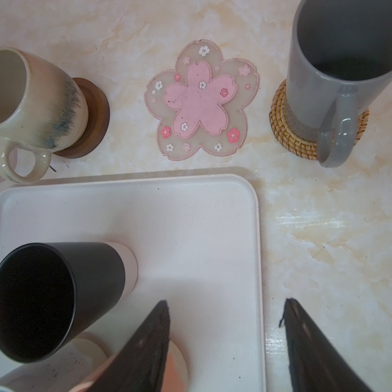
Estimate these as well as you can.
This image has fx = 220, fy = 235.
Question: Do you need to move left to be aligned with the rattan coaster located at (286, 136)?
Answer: no

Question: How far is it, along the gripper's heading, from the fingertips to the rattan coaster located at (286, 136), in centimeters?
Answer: 19.2cm

